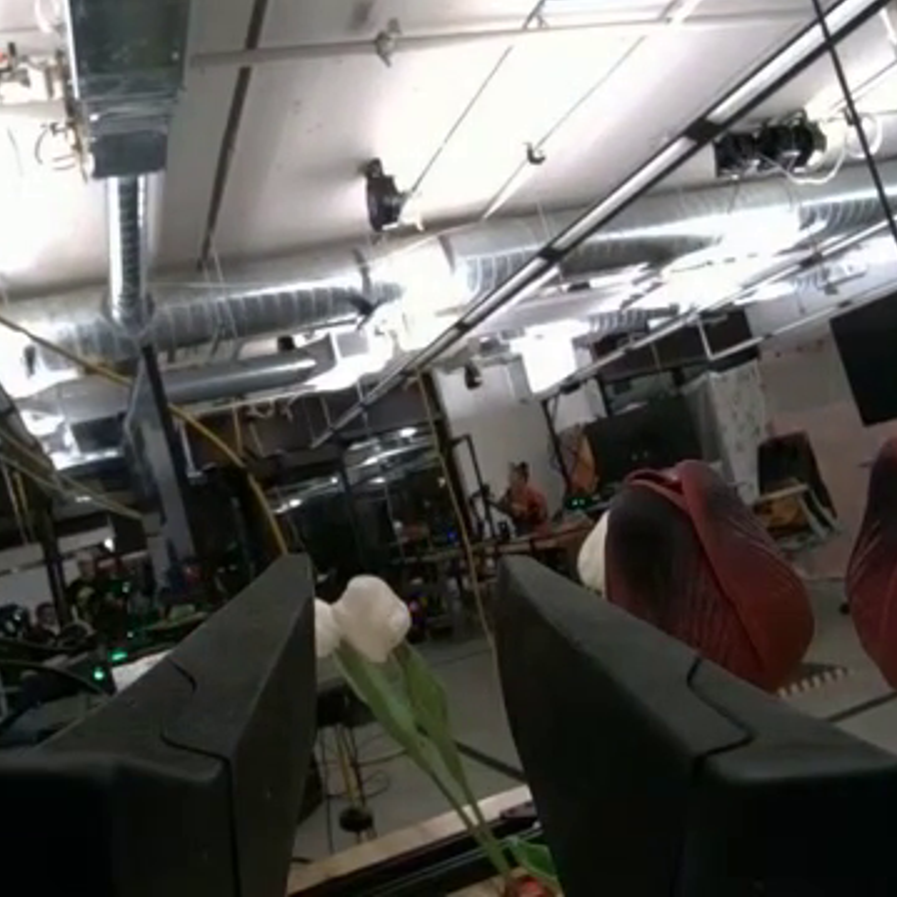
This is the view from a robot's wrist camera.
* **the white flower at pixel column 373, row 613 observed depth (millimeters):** 415
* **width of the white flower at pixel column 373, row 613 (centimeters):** 4
